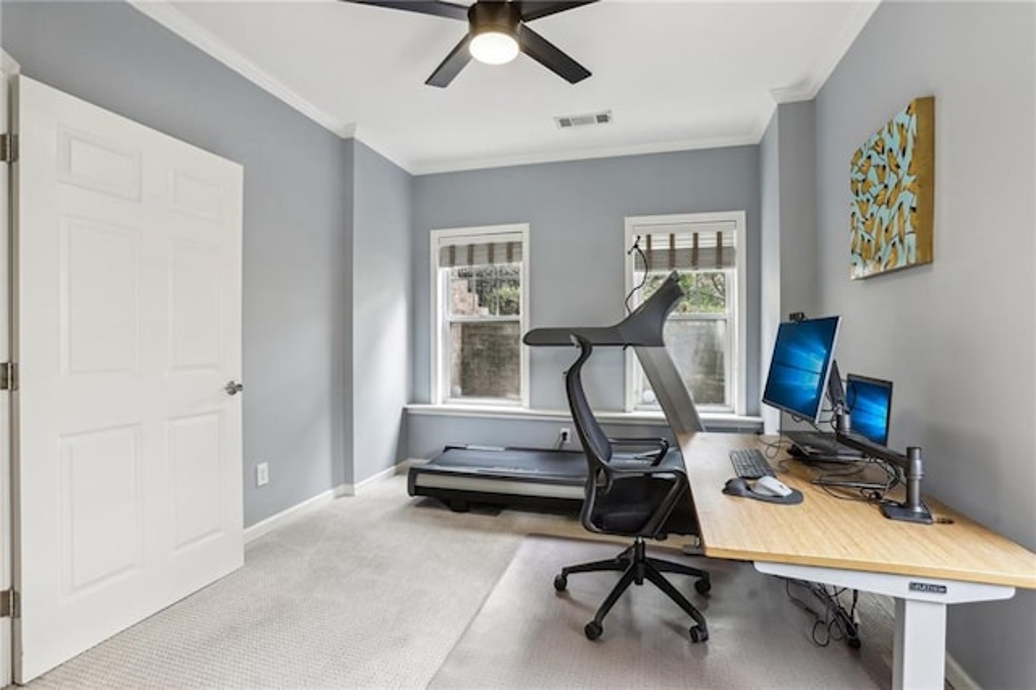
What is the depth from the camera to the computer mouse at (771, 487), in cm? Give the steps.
Edges: (751, 485), (792, 492)
Real size parallel to the image plane ≈ 13.0 cm
Size in pixels = √((792 - 751)² + (492 - 485)²) = 42 px
Focal length ≈ 470 px
Distance = focal length × real size / size in pixels = 470 × 13.0 / 42 = 145.5 cm
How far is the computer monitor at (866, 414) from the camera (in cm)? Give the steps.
Edges: (868, 376), (869, 440)
Real size parallel to the image plane ≈ 22.6 cm
Size in pixels = √((869 - 868)² + (440 - 376)²) = 64 px
Distance = focal length × real size / size in pixels = 470 × 22.6 / 64 = 166.0 cm
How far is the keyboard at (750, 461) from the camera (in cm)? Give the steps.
Edges: (732, 467), (772, 467)
Real size parallel to the image plane ≈ 15.5 cm
Size in pixels = 772 - 732 = 40 px
Distance = focal length × real size / size in pixels = 470 × 15.5 / 40 = 182.1 cm
